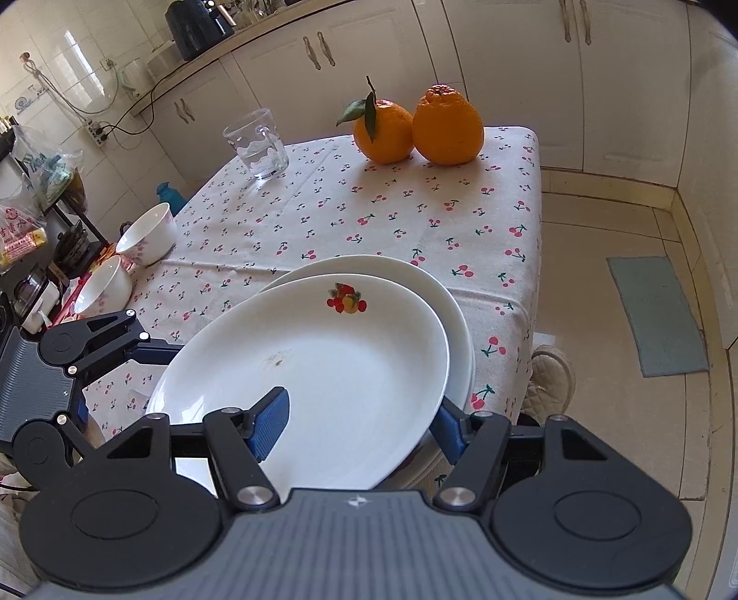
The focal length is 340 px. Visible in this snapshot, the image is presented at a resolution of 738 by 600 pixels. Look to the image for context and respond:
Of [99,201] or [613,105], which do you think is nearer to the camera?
[613,105]

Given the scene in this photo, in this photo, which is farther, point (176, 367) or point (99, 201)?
point (99, 201)

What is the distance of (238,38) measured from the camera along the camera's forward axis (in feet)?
2.981

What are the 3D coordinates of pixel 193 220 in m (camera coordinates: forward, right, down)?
(0.498, -0.268, -0.157)

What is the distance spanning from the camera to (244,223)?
0.422 metres

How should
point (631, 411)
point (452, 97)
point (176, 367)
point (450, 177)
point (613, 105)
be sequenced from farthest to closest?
point (613, 105)
point (631, 411)
point (450, 177)
point (452, 97)
point (176, 367)

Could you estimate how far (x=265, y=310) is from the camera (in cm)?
21.6

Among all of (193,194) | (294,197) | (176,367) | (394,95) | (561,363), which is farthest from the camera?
(193,194)

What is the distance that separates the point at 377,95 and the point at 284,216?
90.8 centimetres

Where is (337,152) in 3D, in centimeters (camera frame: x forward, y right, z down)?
(46.2, -3.0, -24.2)

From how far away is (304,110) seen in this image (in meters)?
1.166

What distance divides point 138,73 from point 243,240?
1809mm

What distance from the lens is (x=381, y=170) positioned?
1.293 feet

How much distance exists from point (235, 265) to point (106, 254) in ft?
1.930

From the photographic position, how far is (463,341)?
0.161m

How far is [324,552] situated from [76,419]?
20.7 centimetres

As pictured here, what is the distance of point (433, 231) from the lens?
11.66 inches

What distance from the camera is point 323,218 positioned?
14.39 inches

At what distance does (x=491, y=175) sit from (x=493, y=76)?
0.796 m

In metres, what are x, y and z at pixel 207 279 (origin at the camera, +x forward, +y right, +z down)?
(0.372, -0.175, -0.044)

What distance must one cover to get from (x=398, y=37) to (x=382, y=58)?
10.0 centimetres

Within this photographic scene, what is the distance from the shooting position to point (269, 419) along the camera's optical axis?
109mm

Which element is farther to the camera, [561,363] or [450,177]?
[561,363]
